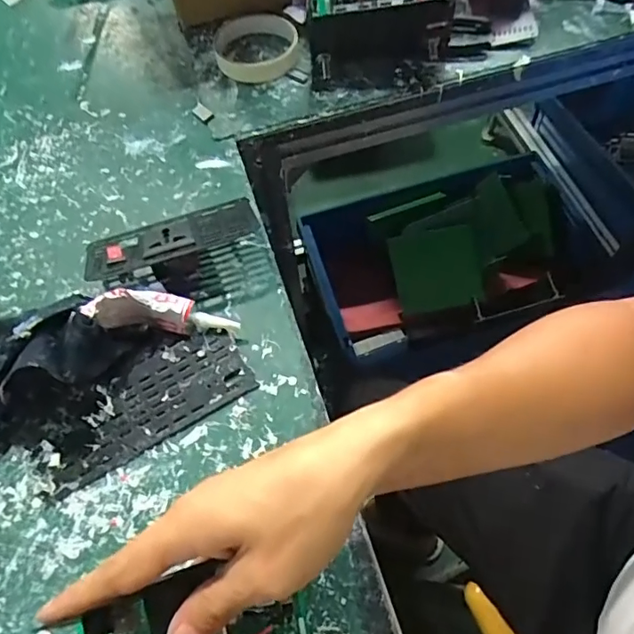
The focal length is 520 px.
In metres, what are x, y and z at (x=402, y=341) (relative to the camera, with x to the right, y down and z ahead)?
(0.164, 0.046, 1.000)

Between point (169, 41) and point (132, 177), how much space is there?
199 millimetres

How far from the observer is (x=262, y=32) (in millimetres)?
546

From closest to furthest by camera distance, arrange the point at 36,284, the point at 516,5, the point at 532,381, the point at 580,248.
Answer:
1. the point at 532,381
2. the point at 36,284
3. the point at 516,5
4. the point at 580,248

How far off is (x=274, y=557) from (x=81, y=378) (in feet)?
0.656

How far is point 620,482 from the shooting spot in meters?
0.489

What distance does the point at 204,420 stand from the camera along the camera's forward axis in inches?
14.10

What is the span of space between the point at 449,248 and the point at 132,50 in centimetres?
69.1

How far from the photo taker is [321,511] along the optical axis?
0.739 ft

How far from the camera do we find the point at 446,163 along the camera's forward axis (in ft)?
4.768

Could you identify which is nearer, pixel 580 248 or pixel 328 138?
pixel 328 138

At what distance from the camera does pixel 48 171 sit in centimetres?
47.6

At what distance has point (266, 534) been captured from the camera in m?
0.219

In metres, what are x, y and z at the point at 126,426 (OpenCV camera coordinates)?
(-0.129, 0.074, 0.353)

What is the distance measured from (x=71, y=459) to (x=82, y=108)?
0.354 m

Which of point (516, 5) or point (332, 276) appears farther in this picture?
point (332, 276)

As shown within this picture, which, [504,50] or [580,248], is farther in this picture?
[580,248]

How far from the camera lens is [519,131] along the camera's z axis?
1.274m

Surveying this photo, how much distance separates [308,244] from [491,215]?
0.364 metres

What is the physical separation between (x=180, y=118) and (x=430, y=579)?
2.537ft

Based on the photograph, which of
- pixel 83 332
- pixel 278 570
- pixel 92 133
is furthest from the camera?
pixel 92 133

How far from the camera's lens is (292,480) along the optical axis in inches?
9.06

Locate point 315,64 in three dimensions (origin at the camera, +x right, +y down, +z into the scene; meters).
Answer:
(-0.002, -0.248, 0.517)
